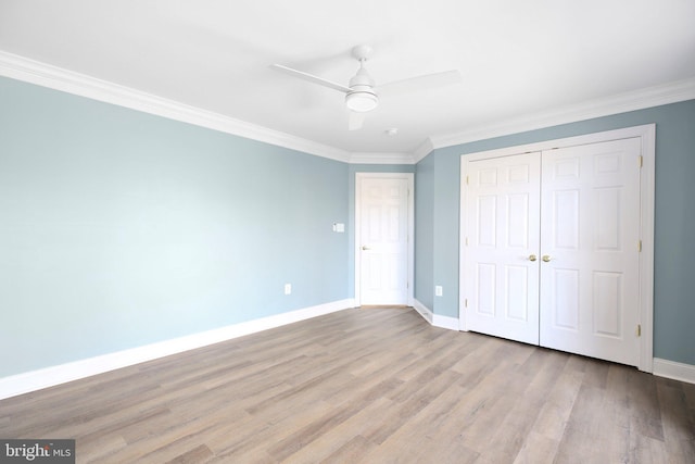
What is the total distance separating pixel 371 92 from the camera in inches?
82.1

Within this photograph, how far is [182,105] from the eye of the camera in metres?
3.11

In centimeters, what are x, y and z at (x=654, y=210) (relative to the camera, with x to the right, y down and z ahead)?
(264, -19, 268)

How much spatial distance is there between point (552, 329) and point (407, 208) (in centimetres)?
251

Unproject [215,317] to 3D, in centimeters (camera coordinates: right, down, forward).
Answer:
(-144, 94, 341)

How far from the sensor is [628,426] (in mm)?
1969

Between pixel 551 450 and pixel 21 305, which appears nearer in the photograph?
pixel 551 450

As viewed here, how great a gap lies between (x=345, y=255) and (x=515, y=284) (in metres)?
2.40

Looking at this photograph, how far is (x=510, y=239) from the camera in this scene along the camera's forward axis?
3.49m

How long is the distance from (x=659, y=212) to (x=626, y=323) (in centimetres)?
102

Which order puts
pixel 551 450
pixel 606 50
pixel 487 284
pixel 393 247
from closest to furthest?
pixel 551 450 < pixel 606 50 < pixel 487 284 < pixel 393 247

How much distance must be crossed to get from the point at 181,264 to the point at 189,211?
1.80ft

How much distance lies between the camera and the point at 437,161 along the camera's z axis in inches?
160

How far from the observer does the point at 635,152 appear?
2.77 meters

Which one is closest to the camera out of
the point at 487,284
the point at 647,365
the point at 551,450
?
the point at 551,450

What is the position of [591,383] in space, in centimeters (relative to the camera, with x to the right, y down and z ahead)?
(197, 122, 253)

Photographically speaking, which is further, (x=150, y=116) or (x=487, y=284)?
(x=487, y=284)

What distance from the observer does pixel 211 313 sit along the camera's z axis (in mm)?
3377

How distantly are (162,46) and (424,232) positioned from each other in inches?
142

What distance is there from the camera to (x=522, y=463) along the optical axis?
5.41 ft

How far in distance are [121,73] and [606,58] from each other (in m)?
3.66

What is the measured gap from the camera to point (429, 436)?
1.86 metres

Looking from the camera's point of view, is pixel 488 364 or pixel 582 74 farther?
pixel 488 364
